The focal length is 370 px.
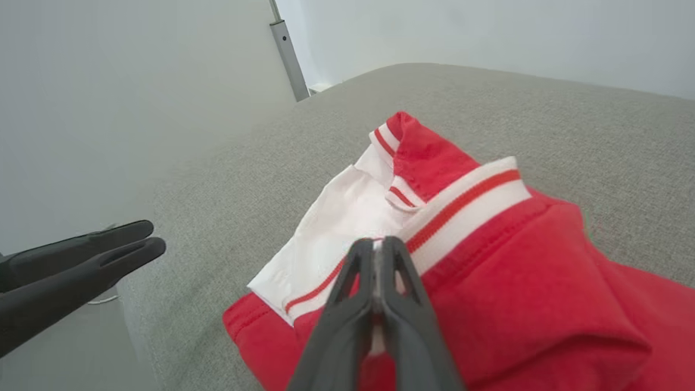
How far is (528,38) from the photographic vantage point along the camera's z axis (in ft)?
1.887

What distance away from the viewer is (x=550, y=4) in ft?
1.703

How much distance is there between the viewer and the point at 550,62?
559mm

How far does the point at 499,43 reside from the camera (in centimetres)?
62.2

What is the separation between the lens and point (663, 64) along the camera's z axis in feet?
1.426

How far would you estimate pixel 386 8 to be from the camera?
79.7cm

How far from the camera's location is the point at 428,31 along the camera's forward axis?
0.741 m

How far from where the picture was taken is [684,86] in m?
0.426
